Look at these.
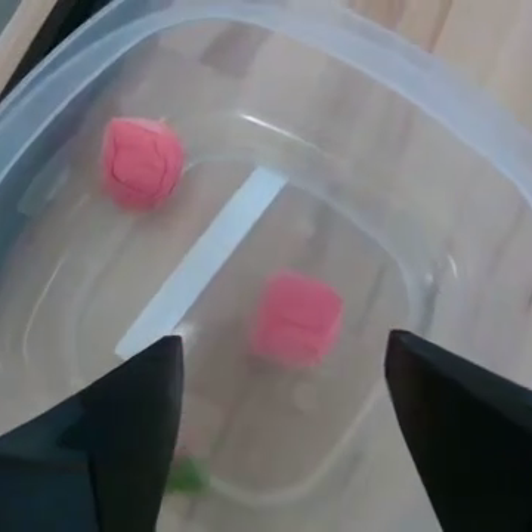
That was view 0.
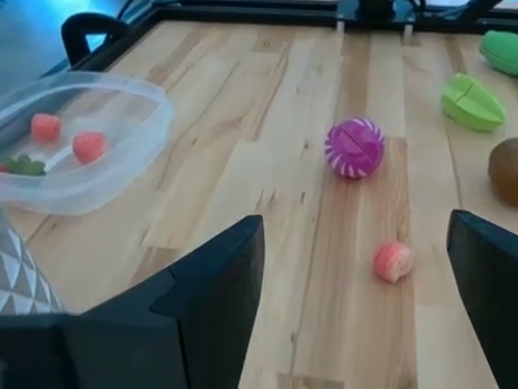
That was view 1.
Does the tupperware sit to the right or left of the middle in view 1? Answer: left
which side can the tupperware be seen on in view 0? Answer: right
